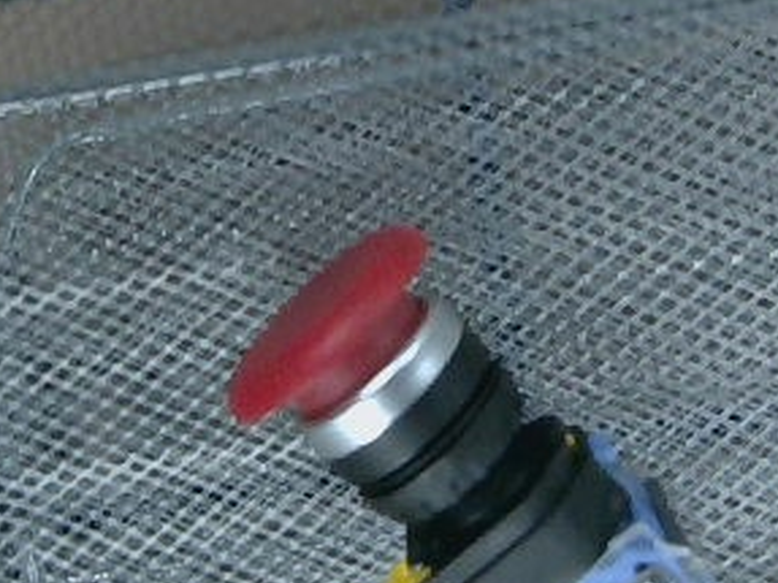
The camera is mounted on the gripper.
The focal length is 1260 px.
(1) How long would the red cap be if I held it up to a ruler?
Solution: 4.7 cm
